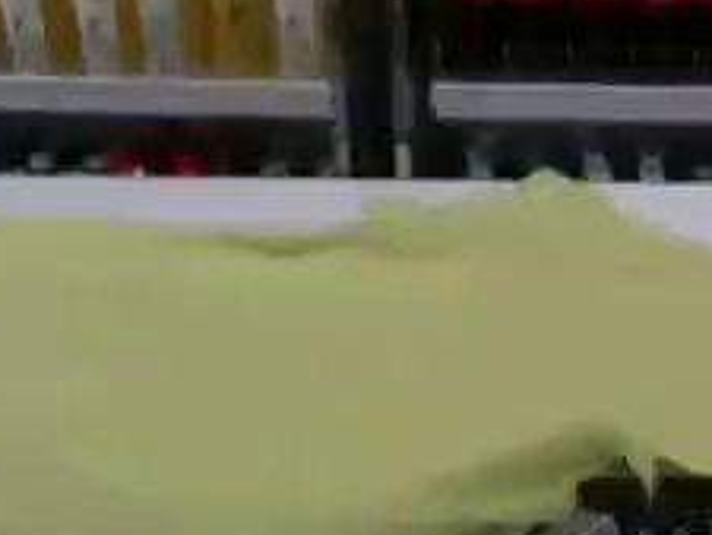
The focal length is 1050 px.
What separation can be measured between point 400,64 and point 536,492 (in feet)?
2.604

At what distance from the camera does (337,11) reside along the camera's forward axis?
3.626ft

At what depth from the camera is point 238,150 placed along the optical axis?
142.4 cm

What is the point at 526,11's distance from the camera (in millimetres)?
1187

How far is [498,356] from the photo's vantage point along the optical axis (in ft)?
1.653

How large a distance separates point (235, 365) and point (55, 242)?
0.609 feet

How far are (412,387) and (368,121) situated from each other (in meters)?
0.686

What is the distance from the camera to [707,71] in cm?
116.6

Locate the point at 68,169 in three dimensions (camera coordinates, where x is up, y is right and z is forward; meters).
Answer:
(0.123, -0.346, 1.448)

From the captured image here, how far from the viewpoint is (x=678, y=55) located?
3.846 feet

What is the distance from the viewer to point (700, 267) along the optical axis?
57.4cm

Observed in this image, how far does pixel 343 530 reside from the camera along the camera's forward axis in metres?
0.377

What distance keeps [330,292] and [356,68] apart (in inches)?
23.02

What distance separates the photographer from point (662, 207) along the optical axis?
65.9cm

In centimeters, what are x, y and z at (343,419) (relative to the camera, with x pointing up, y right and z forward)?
(-6.5, -0.3, 46.4)

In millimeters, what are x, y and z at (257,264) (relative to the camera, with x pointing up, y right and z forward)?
(2, -50, 617)

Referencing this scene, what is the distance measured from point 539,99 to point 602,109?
0.073 metres
